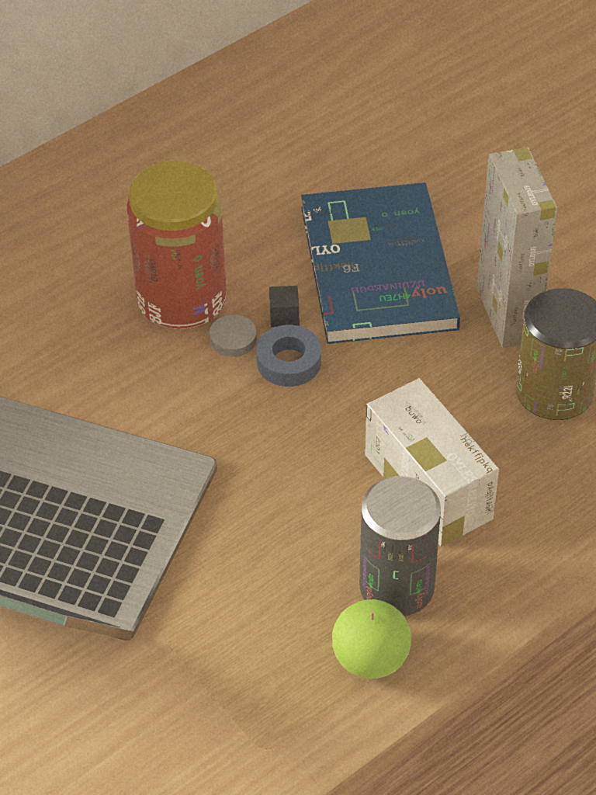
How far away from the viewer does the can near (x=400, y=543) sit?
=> About 1.57 meters
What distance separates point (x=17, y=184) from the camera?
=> About 2.02 meters
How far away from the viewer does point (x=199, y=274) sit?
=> About 1.82 meters
